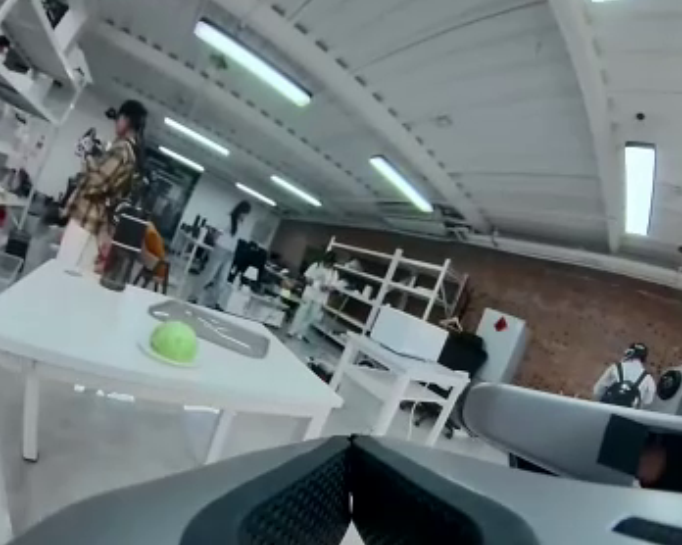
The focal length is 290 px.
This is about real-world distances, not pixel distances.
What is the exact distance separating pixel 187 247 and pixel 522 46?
6582 mm

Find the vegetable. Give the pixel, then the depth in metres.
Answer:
[173,342], 0.546 metres

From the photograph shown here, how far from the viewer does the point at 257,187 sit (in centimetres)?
613.4

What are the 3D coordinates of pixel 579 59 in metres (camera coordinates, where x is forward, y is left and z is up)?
(1.180, -1.308, 1.208)

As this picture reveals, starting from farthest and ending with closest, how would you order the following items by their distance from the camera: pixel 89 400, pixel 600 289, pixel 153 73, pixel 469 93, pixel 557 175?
pixel 153 73 → pixel 600 289 → pixel 557 175 → pixel 469 93 → pixel 89 400

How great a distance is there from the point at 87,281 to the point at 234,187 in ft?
20.358

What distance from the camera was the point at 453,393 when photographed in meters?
1.955

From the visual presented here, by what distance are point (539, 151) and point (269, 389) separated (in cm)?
303.8

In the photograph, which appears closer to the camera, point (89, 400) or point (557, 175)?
point (89, 400)

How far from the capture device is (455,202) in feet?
12.580

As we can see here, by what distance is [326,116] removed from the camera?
11.512ft

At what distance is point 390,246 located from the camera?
5.684m

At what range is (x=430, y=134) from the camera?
2.983 m

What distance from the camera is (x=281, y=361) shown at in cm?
85.8

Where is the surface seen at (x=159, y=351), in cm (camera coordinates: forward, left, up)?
(53.7, 36.8, -15.8)

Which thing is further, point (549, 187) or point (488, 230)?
point (488, 230)

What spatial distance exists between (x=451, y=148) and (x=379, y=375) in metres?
2.546

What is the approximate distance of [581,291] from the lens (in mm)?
3115
